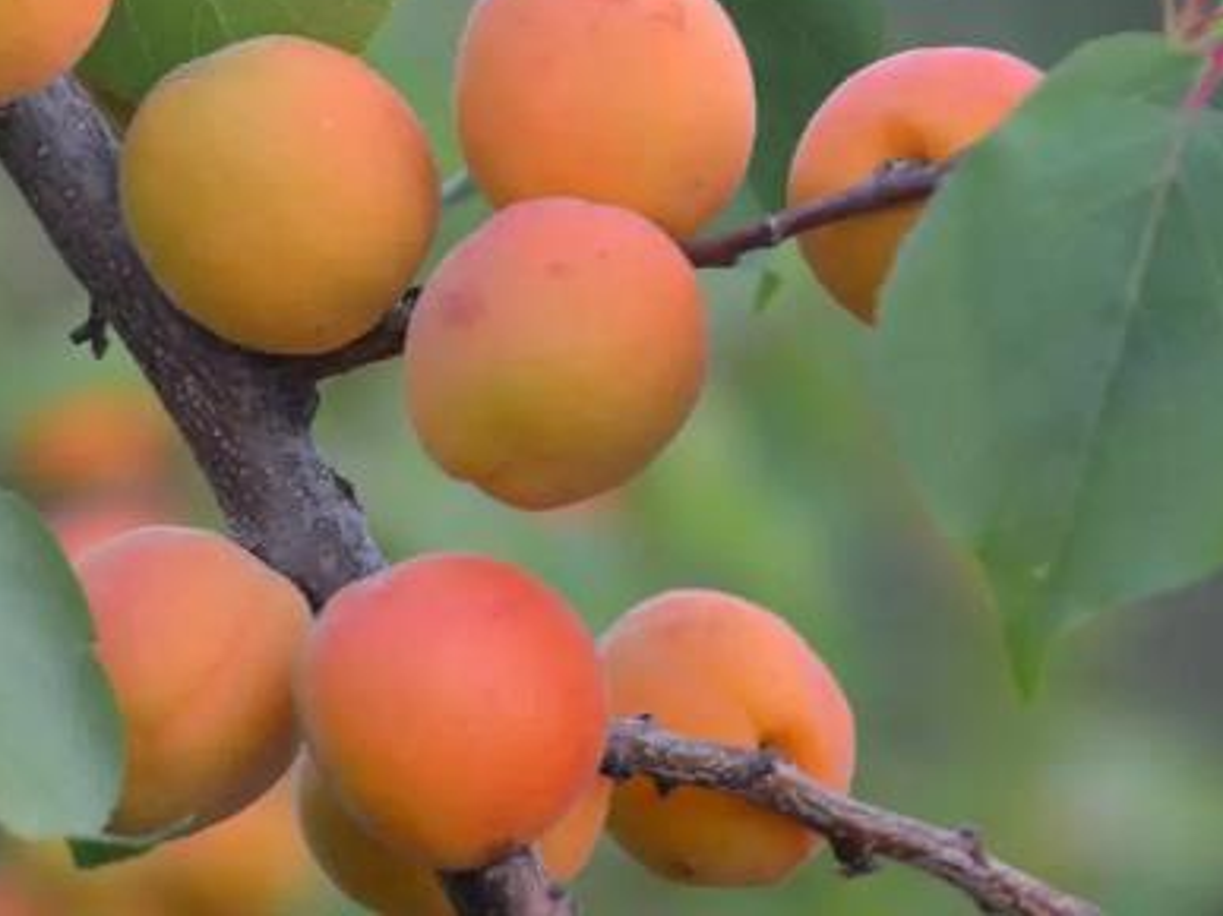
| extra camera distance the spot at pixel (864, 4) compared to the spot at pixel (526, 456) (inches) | 3.9 |
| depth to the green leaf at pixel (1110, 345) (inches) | 22.3 |
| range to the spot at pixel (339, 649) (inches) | 23.1 |
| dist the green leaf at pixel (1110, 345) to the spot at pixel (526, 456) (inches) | 2.8 |
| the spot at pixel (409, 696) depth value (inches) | 22.8 |
